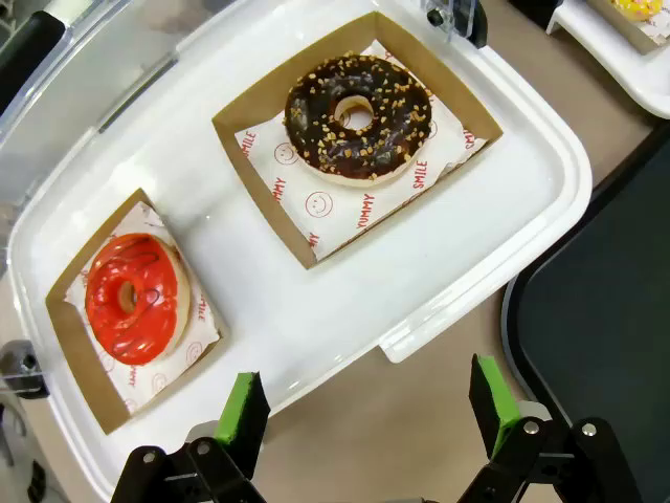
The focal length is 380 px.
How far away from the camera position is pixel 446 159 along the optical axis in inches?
9.23

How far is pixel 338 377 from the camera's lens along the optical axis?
0.242 m

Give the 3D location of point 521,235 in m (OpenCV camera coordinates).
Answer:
(0.107, -0.022, 0.208)

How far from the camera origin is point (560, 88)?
23.2cm

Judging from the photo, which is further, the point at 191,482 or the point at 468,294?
the point at 468,294

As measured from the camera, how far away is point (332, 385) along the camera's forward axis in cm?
24.3

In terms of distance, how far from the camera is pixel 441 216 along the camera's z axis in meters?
0.234

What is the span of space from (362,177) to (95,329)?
0.215 m

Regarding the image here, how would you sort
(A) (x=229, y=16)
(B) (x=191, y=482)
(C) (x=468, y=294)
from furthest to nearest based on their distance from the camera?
(A) (x=229, y=16)
(C) (x=468, y=294)
(B) (x=191, y=482)

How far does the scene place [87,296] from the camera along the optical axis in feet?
0.776

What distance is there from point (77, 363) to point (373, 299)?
24.0cm

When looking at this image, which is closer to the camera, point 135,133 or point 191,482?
point 191,482

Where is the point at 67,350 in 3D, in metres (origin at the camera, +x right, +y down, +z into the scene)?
(-0.224, 0.064, 0.246)

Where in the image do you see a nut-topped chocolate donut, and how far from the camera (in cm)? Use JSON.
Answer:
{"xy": [356, 116], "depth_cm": 24.0}

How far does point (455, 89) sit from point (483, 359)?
176 millimetres

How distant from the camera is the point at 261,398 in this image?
13.7cm

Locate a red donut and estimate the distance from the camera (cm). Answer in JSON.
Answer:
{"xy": [131, 297], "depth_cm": 24.5}

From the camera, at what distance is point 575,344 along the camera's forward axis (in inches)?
8.41

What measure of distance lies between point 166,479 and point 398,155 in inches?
7.71
